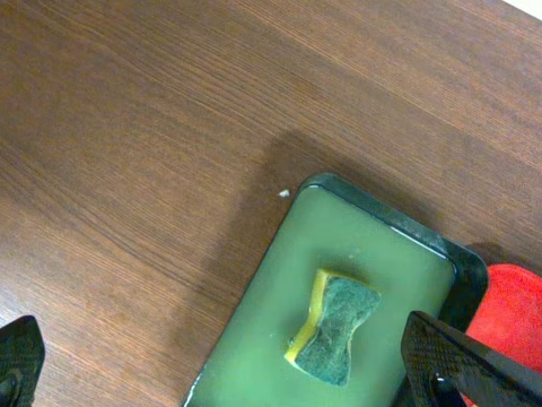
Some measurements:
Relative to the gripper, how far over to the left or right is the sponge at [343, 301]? Right 10.7 cm.
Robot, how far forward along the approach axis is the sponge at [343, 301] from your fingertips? Around 18.8 cm.
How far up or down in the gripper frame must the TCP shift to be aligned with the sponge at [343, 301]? Down 15.2 cm.
